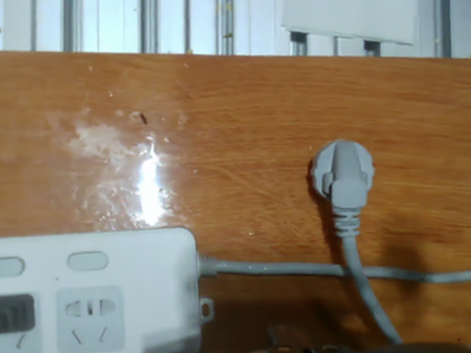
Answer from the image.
How wide is the socket @ (90,306), so I know how far to open the claw in cm? A rough figure will do. Reply in plain English. -> Close to 3 centimeters.
The socket @ (90,306) — depth in cm? A rough figure will do. Reply in plain English. -> 28 centimeters from the camera.
